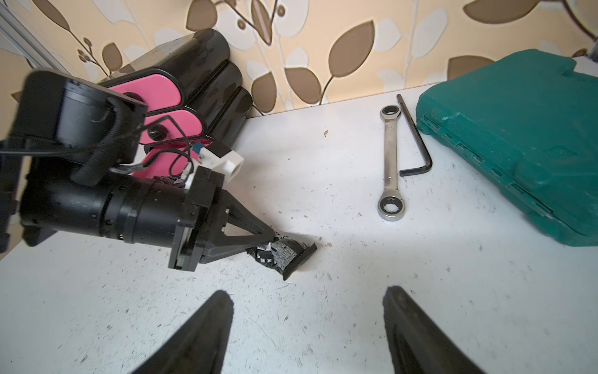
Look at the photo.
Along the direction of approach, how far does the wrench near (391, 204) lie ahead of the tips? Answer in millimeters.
177 millimeters
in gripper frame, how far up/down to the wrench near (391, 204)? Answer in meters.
0.060 meters down
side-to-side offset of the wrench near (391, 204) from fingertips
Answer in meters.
0.115 meters right
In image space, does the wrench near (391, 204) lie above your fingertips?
yes
